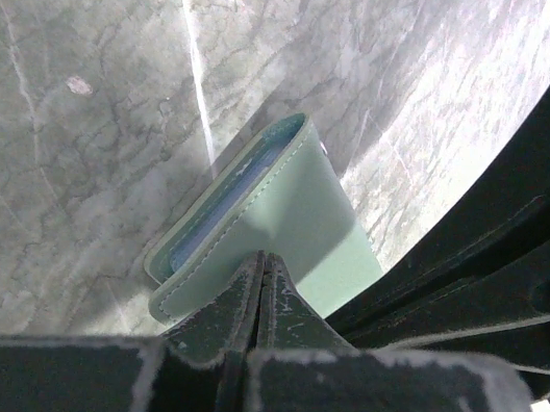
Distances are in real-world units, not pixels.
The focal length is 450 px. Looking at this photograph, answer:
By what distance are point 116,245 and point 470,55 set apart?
217 mm

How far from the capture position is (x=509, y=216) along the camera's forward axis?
0.11 meters

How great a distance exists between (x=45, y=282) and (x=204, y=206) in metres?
0.05

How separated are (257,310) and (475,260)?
63mm

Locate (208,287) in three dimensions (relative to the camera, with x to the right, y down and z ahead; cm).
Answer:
(-2.1, 2.6, 14.1)

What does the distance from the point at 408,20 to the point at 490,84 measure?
11.6cm

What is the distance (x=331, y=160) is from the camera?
0.19 m

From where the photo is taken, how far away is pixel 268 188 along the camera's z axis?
144 millimetres

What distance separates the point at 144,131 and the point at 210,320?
0.201 ft

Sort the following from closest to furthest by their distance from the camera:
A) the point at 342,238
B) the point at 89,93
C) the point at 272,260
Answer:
1. the point at 89,93
2. the point at 272,260
3. the point at 342,238

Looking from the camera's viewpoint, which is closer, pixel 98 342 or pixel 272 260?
pixel 98 342

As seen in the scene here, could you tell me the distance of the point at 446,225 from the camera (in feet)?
0.42

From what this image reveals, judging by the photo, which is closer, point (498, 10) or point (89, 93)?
point (89, 93)

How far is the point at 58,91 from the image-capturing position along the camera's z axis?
4.19 inches

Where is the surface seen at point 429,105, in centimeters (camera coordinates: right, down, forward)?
(8.1, -5.3, 23.4)

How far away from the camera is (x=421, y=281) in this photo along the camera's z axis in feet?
0.41

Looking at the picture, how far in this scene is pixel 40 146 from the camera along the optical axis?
0.11m

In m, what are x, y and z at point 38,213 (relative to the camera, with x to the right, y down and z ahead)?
(-0.059, 0.002, 0.112)

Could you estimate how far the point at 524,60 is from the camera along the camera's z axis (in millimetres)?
310

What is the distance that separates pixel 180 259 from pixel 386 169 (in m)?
0.13

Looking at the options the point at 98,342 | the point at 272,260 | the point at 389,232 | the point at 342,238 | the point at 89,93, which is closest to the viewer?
the point at 98,342

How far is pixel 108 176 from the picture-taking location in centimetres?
12.2

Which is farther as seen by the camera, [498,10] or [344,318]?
[498,10]
